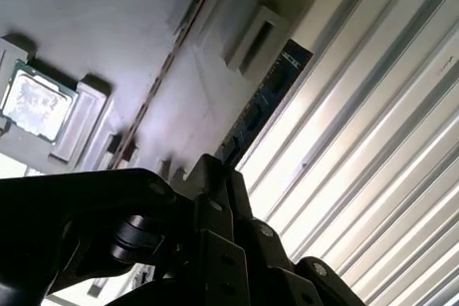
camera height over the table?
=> 0.236 m
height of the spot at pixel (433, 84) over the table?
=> 0.000 m
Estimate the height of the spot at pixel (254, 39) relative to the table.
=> 0.019 m
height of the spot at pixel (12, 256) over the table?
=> 0.178 m
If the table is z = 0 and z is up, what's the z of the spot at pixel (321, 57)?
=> 0.000 m
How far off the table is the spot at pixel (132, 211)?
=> 0.149 m
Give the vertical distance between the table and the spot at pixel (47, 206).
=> 0.162 m
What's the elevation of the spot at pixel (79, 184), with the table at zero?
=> 0.149 m
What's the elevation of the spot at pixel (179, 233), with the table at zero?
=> 0.146 m
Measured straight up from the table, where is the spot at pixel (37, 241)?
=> 0.172 m
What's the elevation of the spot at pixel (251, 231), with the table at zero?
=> 0.135 m
